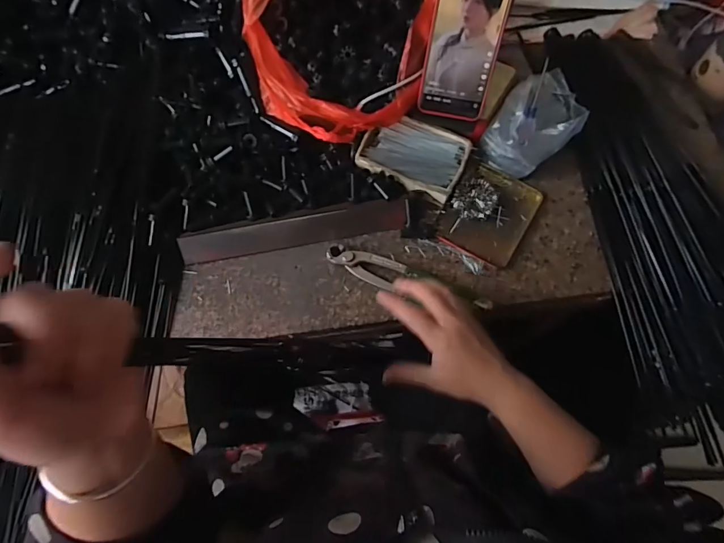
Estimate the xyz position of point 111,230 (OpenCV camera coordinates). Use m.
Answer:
(-0.295, -0.048, 0.511)

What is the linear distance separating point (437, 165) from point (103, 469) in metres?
0.464

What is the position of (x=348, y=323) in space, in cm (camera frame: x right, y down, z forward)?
(-1.5, 6.1, 51.1)

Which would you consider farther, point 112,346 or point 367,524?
point 367,524

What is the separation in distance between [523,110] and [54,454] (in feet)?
1.798

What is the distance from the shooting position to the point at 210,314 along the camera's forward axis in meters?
0.520

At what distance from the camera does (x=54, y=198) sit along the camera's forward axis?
0.507m

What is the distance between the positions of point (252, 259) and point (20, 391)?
0.368 metres

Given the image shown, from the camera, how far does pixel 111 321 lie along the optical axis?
211 millimetres

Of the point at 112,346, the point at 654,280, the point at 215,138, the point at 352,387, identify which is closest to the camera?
the point at 112,346

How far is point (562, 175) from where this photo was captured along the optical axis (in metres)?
0.562

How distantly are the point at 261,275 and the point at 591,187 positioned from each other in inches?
16.84

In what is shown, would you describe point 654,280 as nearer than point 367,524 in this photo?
No

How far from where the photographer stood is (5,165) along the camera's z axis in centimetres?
50.6

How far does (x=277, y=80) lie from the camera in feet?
1.706

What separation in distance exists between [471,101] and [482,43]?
6.0 centimetres

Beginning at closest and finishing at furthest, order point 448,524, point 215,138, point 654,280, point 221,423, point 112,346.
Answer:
point 112,346, point 448,524, point 654,280, point 215,138, point 221,423

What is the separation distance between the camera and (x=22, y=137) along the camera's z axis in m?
0.514

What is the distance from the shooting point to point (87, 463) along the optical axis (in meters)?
0.223

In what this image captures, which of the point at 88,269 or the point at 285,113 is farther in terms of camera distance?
the point at 285,113

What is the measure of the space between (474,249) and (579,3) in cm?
41.2

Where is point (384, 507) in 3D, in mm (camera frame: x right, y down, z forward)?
(16, 173, 319)

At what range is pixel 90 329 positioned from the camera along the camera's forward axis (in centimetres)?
20.1
